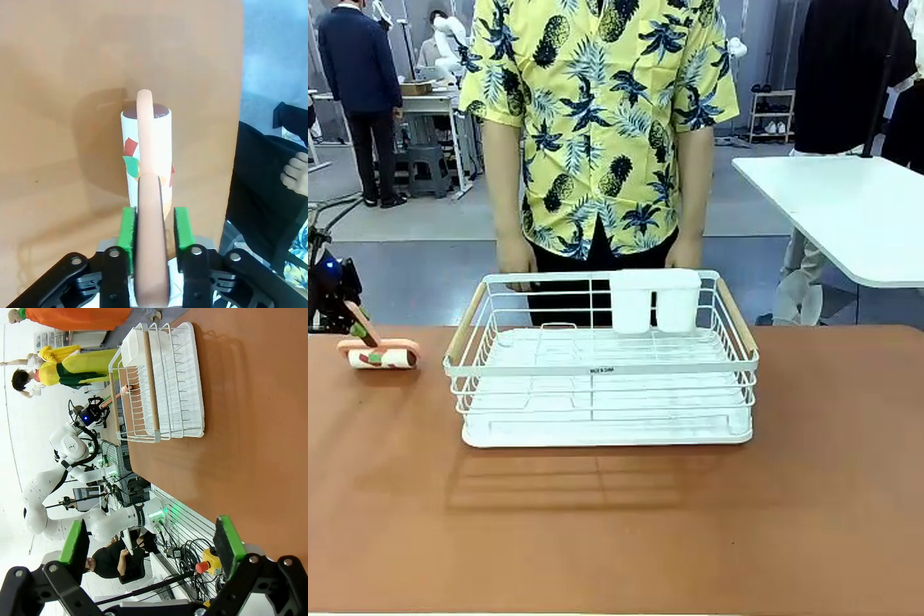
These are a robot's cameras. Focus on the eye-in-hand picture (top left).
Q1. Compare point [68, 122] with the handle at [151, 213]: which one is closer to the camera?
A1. The handle at [151, 213].

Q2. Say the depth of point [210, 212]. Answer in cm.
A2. 35.0 centimetres.

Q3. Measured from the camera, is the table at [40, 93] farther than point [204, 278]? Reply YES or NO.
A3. YES.

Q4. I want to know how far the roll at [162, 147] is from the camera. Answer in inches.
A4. 7.0 inches.

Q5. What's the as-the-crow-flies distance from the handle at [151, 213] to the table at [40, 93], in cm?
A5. 13.0 centimetres.

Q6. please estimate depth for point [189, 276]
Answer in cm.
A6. 8.7 centimetres.

